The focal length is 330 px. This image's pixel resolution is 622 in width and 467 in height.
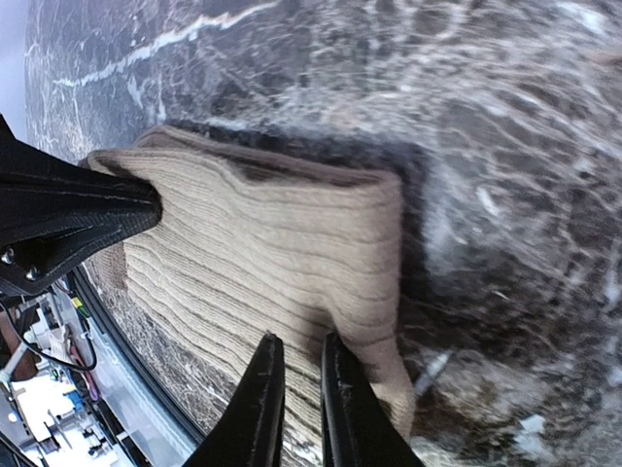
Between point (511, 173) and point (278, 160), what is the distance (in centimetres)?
5.4

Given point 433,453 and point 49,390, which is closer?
point 433,453

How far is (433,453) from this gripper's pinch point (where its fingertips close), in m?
0.054

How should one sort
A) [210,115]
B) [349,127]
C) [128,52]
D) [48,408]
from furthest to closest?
[48,408] → [128,52] → [210,115] → [349,127]

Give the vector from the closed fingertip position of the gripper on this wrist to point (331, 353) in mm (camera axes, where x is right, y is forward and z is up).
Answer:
(5, -12, 4)

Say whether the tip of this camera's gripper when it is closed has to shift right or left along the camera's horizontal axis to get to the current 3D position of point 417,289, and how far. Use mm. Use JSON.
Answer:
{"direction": "right", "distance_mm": 25}

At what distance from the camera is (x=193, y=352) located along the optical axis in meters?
0.161

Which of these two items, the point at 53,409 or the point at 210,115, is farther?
the point at 53,409

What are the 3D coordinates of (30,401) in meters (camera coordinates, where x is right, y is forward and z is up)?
(-2.375, 1.995, -1.463)

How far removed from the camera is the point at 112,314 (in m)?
0.256

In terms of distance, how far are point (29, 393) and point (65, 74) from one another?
3.229 m

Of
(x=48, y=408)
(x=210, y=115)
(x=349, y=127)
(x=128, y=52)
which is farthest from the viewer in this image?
(x=48, y=408)

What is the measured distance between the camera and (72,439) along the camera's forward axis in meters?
2.109

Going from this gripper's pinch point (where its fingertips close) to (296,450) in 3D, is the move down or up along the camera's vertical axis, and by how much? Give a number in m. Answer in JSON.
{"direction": "down", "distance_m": 0.068}

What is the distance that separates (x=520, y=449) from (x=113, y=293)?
0.268 meters

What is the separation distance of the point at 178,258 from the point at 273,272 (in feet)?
0.173

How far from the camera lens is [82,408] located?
7.339 feet

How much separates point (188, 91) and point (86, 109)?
128 millimetres

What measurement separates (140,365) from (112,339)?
2.72 inches

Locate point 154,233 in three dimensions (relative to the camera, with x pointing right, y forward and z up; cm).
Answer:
(-6.3, 13.2, 0.0)

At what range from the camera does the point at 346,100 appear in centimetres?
6.9

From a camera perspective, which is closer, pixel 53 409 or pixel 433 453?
pixel 433 453

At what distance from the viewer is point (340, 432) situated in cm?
4.9

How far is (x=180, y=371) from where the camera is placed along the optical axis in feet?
0.606

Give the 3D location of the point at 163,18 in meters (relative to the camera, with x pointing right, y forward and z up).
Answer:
(-0.052, 0.101, 0.082)

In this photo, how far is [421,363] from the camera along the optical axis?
7.7 centimetres

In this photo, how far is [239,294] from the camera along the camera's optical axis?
0.108 metres
